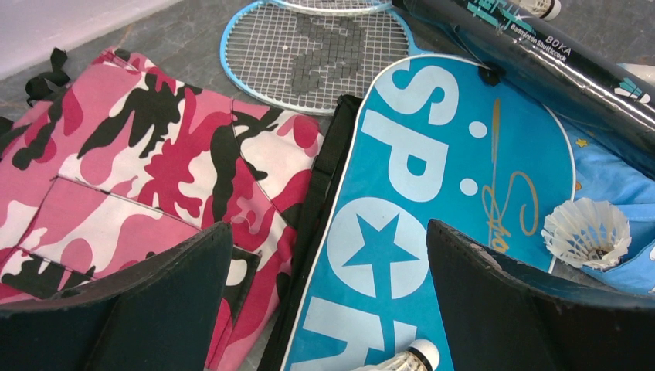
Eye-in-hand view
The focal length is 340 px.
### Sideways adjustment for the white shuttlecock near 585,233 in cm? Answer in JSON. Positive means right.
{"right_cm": 23.7}

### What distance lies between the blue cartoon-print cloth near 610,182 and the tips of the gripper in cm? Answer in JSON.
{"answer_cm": 35.1}

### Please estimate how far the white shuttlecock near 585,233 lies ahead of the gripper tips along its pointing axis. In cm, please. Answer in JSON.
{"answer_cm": 7.9}

